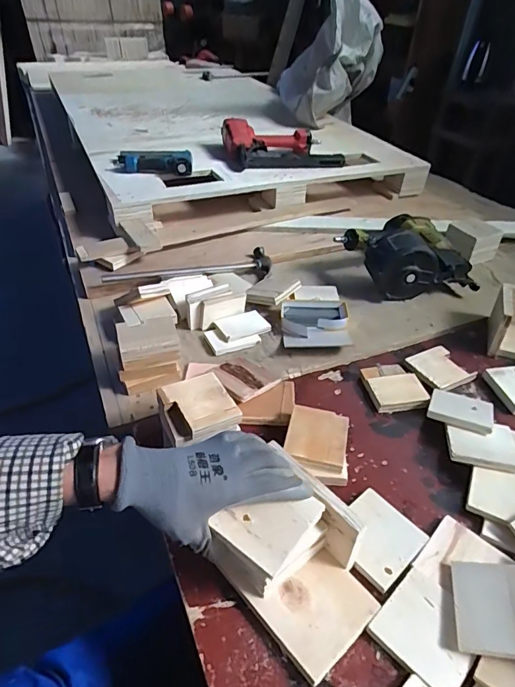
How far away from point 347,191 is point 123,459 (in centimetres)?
110.0

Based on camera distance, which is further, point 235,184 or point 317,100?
point 317,100

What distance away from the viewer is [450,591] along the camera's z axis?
1.570 ft

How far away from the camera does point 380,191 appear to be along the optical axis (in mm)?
1298

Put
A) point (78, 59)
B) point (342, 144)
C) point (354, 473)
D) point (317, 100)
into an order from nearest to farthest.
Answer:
point (354, 473)
point (342, 144)
point (317, 100)
point (78, 59)

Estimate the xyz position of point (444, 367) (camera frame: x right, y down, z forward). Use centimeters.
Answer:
(31.9, 4.1, 76.4)

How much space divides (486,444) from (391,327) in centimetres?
30.3

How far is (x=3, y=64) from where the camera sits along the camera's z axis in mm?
1996

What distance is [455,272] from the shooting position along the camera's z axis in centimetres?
91.8

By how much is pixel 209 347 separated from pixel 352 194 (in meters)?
0.749

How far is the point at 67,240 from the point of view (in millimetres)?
1115

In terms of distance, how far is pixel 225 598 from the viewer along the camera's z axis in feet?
1.571

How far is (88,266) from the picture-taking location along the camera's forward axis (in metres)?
0.931

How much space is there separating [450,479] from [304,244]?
654 mm

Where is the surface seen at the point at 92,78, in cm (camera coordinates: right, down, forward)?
(-68.2, -109.3, 184.3)

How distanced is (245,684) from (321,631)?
86 mm

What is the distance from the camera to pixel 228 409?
57.2 centimetres

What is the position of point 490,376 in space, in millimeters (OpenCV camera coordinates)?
(384, 54, 738)

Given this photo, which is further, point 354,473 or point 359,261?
point 359,261

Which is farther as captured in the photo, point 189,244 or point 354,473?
point 189,244

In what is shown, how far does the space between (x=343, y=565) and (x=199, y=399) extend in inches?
10.18

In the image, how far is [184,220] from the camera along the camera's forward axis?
1118 mm

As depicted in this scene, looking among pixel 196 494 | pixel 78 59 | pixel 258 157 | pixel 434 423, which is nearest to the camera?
pixel 196 494
